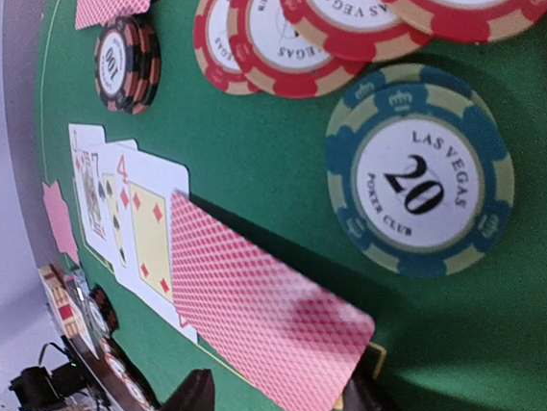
- How far is the point at (369, 345) away from the point at (459, 236)? Report lengths in meters. No need to be exact.
- 0.04 meters.
- Depth order question: does the point at (75, 61) come after the point at (189, 321) going away from the camera?
- Yes.
- How far back from the lens is the point at (479, 289)? Report lengths in meters. No need to be exact.
- 0.06 meters.
- What depth would a depth sensor at the camera report for the point at (313, 206)? Report lengths in meters. No need to be exact.
- 0.08 meters.
